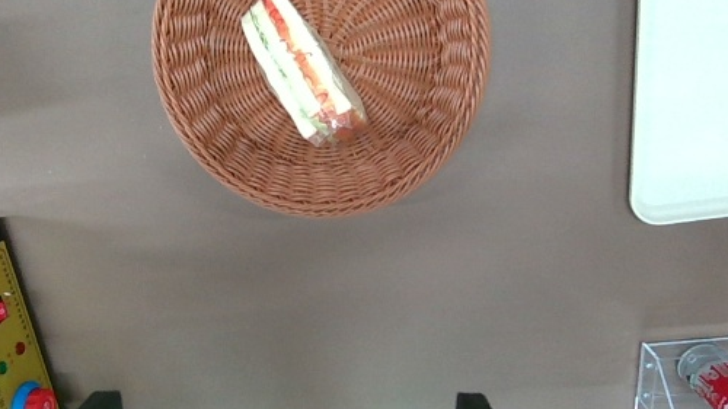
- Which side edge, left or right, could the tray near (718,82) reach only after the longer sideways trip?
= left
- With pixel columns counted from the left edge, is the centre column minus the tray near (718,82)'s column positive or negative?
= negative
